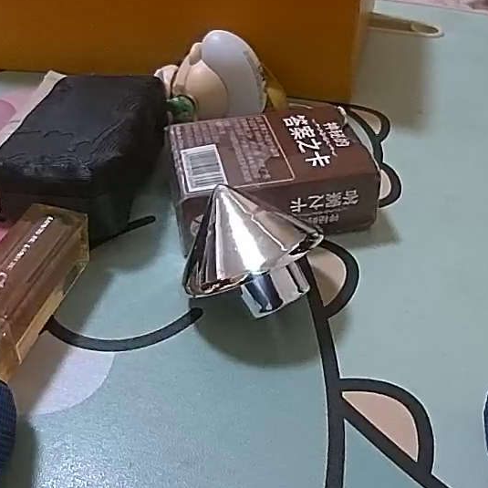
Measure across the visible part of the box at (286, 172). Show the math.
Actual size ≈ 5.5 cm
Edges: (174, 186), (374, 162)
Size in the image = √((374 − 174)² + (186 − 162)²) = 201 px
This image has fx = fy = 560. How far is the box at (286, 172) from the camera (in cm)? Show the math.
Depth = focal length × actual size ÷ size in the image = 560 × 5.5 ÷ 201 = 15.3 cm
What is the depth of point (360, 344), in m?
0.131
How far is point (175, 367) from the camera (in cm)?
12.6
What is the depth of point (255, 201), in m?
0.136
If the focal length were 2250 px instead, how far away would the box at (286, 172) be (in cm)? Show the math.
Depth = focal length × actual size ÷ size in the image = 2250 × 5.5 ÷ 201 = 61.6 cm
